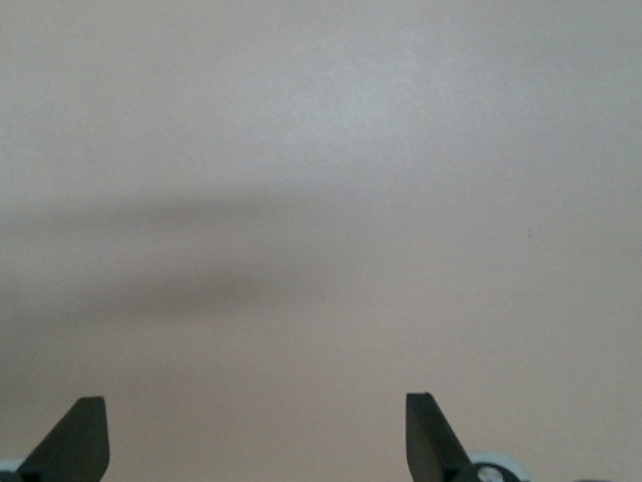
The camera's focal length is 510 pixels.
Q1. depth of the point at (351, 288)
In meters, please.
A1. 0.602 m.

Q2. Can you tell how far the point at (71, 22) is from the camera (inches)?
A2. Maybe 20.8 in.

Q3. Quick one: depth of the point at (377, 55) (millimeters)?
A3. Roughly 559 mm from the viewpoint.

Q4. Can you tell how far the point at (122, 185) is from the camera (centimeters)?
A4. Estimated at 56.2 cm.

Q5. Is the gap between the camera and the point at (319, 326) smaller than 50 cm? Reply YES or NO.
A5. NO

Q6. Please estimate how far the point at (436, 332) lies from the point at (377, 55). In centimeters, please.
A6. approx 32.9 cm

